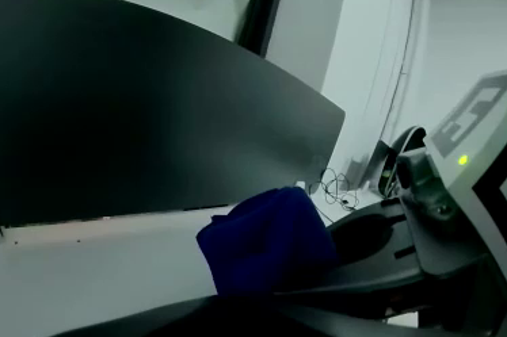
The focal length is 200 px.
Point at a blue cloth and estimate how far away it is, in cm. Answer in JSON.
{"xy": [273, 241], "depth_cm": 11.6}
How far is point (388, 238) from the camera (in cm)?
10.0
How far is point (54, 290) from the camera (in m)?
0.139
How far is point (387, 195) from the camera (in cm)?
87.8
